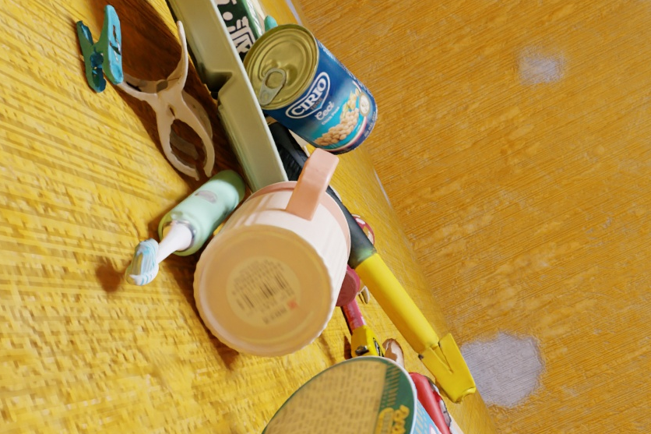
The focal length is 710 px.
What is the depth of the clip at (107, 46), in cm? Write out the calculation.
Opposite edges: (105, 6), (120, 83)
Actual size parallel to the image plane: about 4.4 cm
Apparent size = sqrt((120 - 105)^2 + (83 - 6)^2) = 78 px
Depth = focal length * actual size / apparent size = 710 * 4.4 / 78 = 40.1 cm
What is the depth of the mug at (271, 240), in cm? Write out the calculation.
Opposite edges: (314, 151), (313, 341)
Actual size parallel to the image plane: about 11.4 cm
Apparent size = sqrt((314 - 313)^2 + (341 - 151)^2) = 190 px
Depth = focal length * actual size / apparent size = 710 * 11.4 / 190 = 42.6 cm
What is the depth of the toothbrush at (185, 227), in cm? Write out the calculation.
Opposite edges: (131, 282), (238, 175)
Actual size parallel to the image plane: about 8.8 cm
Apparent size = sqrt((238 - 131)^2 + (282 - 175)^2) = 151 px
Depth = focal length * actual size / apparent size = 710 * 8.8 / 151 = 41.4 cm
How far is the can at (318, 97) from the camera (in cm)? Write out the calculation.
Opposite edges: (256, 40), (360, 145)
Actual size parallel to the image plane: about 12.9 cm
Apparent size = sqrt((360 - 256)^2 + (145 - 40)^2) = 148 px
Depth = focal length * actual size / apparent size = 710 * 12.9 / 148 = 61.9 cm
